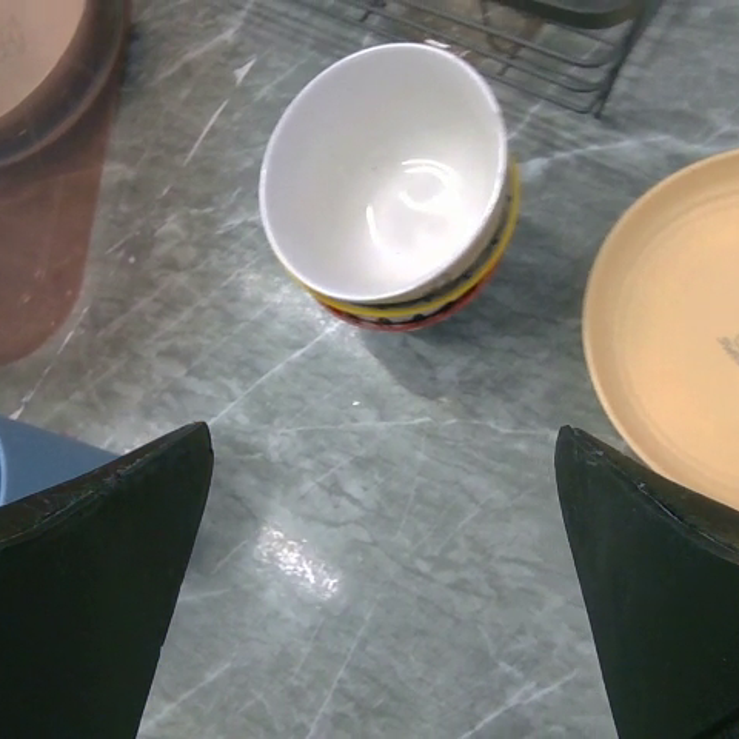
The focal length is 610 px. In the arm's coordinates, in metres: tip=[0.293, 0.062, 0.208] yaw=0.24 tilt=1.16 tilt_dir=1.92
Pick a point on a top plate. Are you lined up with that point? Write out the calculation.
Top plate: at (733, 307)
Going straight down, the gripper lands at: (478, 494)
Error right in the picture ≈ 0.141 m
Error up in the picture ≈ 0.096 m
Picture right, in the arm's axes = (cos(yaw), sin(yaw)) = (cos(0.24), sin(0.24)) = (0.971, 0.238)
Picture up, in the arm's axes = (-sin(yaw), cos(yaw)) = (-0.238, 0.971)
Move = error right × picture right + error up × picture up = 0.141 × (0.971, 0.238) + 0.096 × (-0.238, 0.971) = (0.114, 0.127) m
Goal = tip + move = (0.293, 0.062) + (0.114, 0.127) = (0.407, 0.189) m
Distance to move = √(0.114² + 0.127²) = 0.171 m
Lined up (within 0.02 m)? 0.171 ≥ 0.02, so no
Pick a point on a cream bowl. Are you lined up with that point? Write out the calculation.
Cream bowl: at (387, 157)
Going straight down, the gripper lands at: (478, 494)
Error right in the picture ≈ -0.032 m
Error up in the picture ≈ 0.164 m
Picture right, in the arm's axes = (cos(yaw), sin(yaw)) = (cos(0.24), sin(0.24)) = (0.971, 0.238)
Picture up, in the arm's axes = (-sin(yaw), cos(yaw)) = (-0.238, 0.971)
Move = error right × picture right + error up × picture up = -0.032 × (0.971, 0.238) + 0.164 × (-0.238, 0.971) = (-0.070, 0.152) m
Goal = tip + move = (0.293, 0.062) + (-0.070, 0.152) = (0.223, 0.214) m
Distance to move = √((-0.070)² + 0.152²) = 0.167 m
Lined up (within 0.02 m)? 0.167 ≥ 0.02, so no
